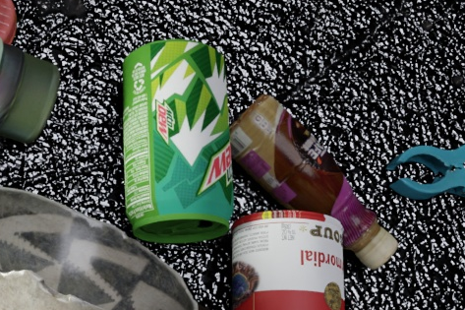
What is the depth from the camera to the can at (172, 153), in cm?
70.3
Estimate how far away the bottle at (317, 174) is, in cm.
73.8
